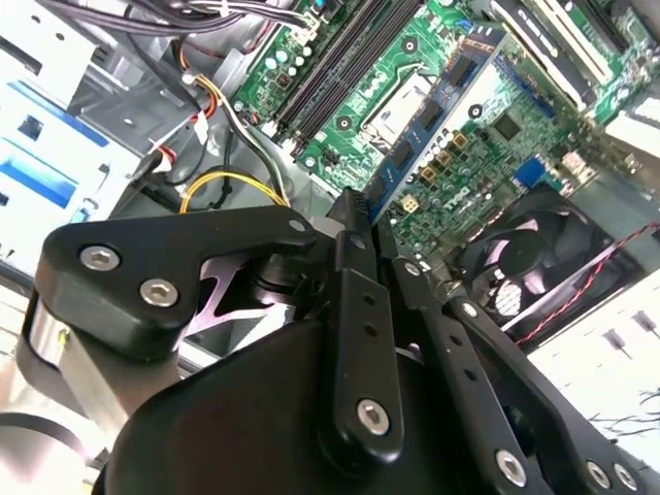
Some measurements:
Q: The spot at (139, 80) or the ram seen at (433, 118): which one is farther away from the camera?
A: The spot at (139, 80).
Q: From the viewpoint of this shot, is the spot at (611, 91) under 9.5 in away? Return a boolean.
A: False
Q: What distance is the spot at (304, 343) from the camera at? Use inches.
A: 3.2 in.
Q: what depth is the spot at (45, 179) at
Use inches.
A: 7.5 in.
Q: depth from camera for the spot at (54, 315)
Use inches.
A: 2.8 in.
